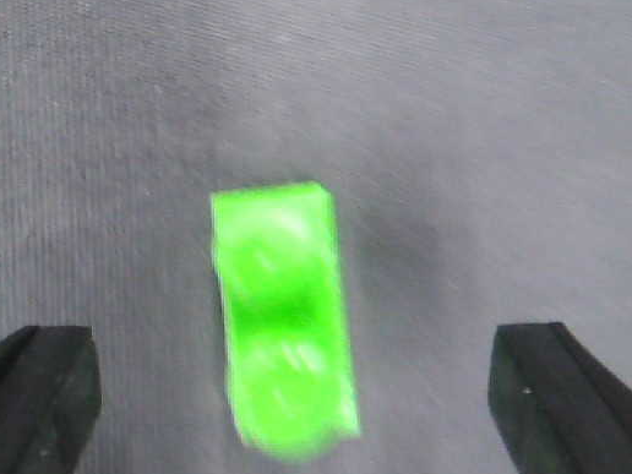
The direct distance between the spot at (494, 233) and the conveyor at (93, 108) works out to 136 mm.
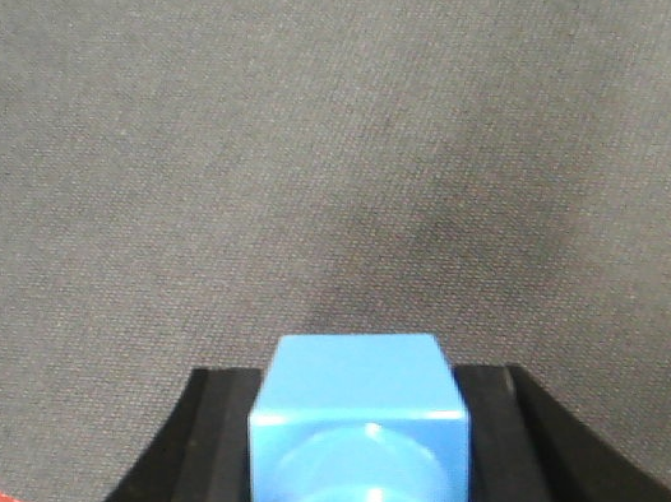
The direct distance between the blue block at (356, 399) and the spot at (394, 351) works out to 20 mm.
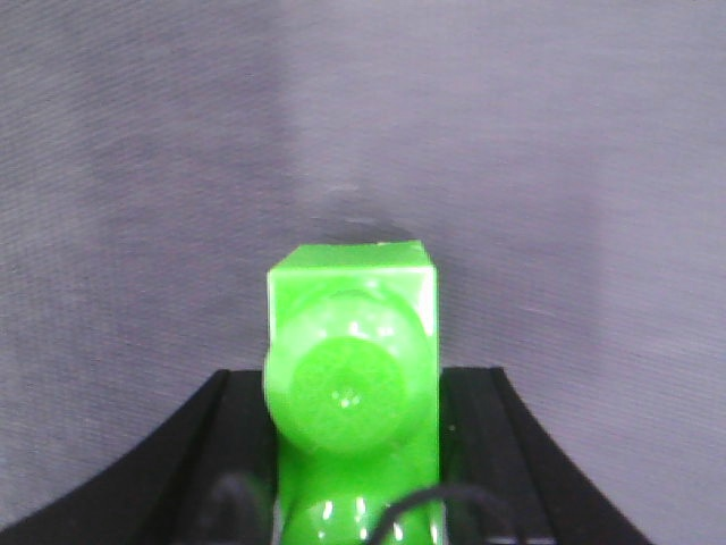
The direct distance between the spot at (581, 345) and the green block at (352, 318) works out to 77 mm.
